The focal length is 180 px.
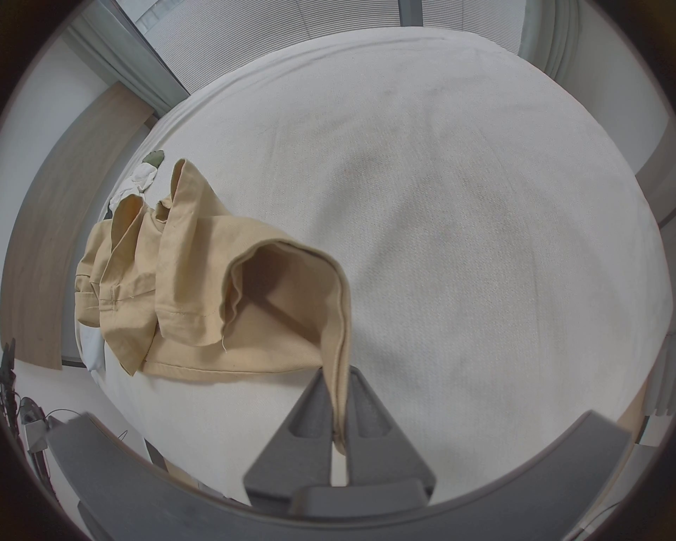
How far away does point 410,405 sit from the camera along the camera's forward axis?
9.4cm

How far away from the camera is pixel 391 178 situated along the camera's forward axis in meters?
0.14

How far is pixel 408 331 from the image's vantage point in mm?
105

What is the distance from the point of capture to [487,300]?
9.9 centimetres

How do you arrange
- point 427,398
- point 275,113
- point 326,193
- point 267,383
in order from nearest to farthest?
point 427,398, point 267,383, point 326,193, point 275,113

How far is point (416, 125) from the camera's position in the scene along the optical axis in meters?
0.15

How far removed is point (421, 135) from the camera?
0.467 feet

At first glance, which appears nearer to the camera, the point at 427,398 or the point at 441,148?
the point at 427,398

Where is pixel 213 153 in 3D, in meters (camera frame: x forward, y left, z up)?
(0.228, 0.200, 0.191)

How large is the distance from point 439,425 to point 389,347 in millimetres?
66

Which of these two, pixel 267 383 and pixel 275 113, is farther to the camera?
pixel 275 113

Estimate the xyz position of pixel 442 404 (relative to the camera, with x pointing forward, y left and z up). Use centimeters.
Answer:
(9.0, -6.7, -8.4)

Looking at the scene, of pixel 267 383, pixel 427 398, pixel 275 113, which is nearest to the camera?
pixel 427 398

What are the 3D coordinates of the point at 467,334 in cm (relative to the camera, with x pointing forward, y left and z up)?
(9.7, -8.2, -4.0)

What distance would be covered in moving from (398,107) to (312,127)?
10.5cm

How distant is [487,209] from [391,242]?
0.08m

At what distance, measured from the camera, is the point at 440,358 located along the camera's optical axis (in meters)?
0.10

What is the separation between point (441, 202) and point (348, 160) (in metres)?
0.09

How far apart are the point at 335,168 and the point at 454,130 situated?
0.13 m

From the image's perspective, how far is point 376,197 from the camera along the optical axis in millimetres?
134

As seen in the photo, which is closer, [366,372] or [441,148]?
[366,372]

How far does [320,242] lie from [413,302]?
77 millimetres

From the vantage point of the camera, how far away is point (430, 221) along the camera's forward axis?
0.392 feet
